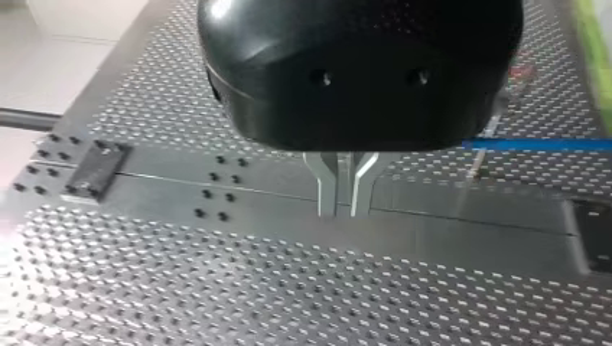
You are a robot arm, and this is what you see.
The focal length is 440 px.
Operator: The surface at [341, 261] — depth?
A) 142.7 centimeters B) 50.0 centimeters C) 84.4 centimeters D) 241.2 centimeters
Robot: B
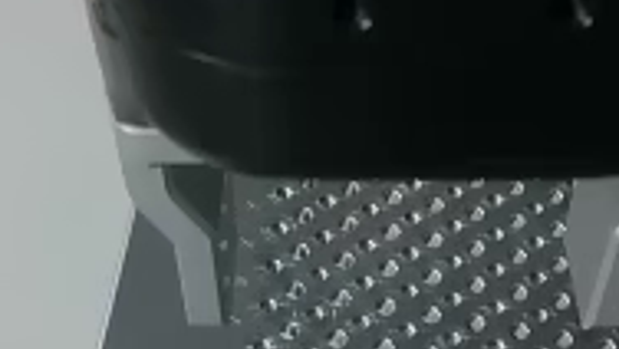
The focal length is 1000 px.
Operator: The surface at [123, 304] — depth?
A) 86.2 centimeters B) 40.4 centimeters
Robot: B
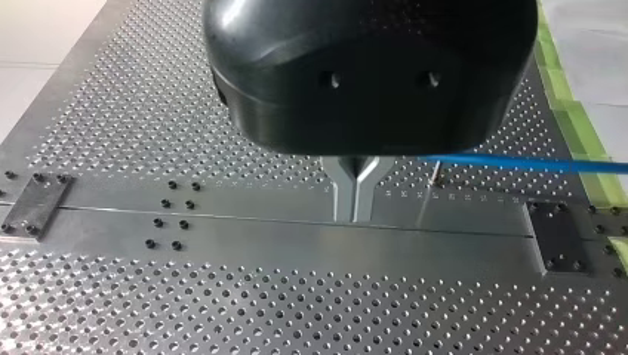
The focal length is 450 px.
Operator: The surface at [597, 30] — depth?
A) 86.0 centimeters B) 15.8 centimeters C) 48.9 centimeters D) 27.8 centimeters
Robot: A
